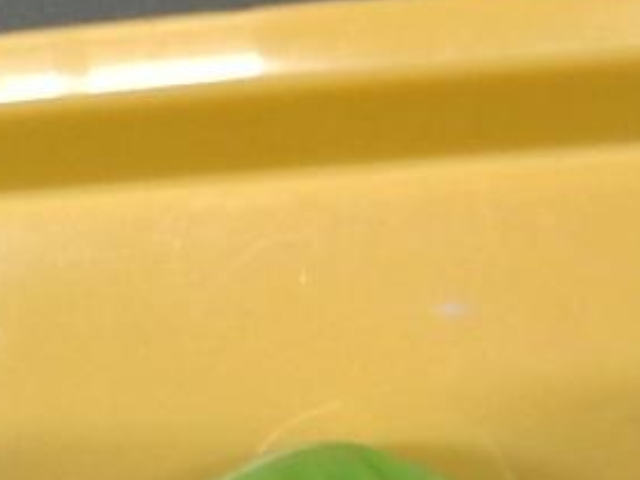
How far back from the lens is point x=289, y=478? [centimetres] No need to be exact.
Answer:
13 centimetres.
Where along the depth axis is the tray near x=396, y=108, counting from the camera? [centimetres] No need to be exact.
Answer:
16 centimetres.
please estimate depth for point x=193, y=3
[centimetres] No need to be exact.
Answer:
18 centimetres.
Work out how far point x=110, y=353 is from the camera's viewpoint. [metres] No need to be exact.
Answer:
0.18 metres.
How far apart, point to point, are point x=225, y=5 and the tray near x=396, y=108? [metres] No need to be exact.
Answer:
0.05 metres.
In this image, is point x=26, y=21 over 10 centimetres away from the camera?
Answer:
Yes.
